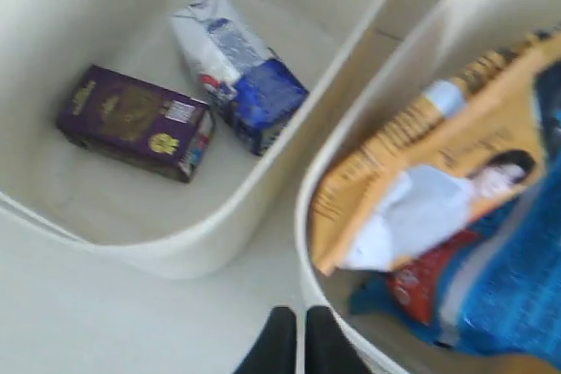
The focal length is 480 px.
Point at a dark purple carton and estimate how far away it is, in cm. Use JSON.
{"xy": [153, 128], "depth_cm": 30.4}
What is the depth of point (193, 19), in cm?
31.0
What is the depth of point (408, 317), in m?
0.278
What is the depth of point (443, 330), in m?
0.255
